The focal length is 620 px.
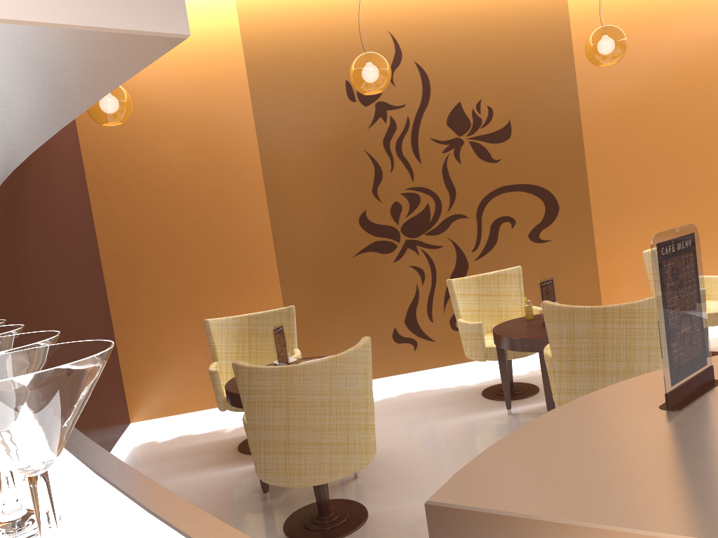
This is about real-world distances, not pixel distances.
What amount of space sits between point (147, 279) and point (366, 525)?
3.20m

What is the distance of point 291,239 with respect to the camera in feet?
18.7

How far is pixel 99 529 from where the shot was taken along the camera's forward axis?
1.84 ft

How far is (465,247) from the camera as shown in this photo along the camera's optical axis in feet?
19.5

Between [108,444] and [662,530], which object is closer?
[662,530]

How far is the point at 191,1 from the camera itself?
545cm

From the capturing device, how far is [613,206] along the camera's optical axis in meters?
6.12

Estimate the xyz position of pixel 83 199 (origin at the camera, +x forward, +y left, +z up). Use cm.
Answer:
(524, 233, 58)

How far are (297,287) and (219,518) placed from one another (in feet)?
8.02

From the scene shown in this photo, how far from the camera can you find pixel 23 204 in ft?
12.5

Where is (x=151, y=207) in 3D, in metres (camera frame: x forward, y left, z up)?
(5.52, 1.84, 0.55)

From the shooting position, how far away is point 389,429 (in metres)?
4.78

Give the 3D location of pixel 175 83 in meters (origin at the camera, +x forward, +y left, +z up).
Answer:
(5.48, 1.62, 1.63)

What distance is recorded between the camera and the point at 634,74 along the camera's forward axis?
19.9ft

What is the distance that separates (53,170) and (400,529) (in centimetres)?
350

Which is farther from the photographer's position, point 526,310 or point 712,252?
point 712,252

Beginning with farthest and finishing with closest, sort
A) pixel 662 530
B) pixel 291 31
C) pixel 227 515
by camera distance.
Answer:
pixel 291 31, pixel 227 515, pixel 662 530

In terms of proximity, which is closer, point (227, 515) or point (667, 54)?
point (227, 515)

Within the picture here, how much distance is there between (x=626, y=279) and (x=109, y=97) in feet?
16.2

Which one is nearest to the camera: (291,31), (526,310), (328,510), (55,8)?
(55,8)

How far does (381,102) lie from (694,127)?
3160 mm

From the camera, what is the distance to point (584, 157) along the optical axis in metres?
6.04

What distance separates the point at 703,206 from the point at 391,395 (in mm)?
3685
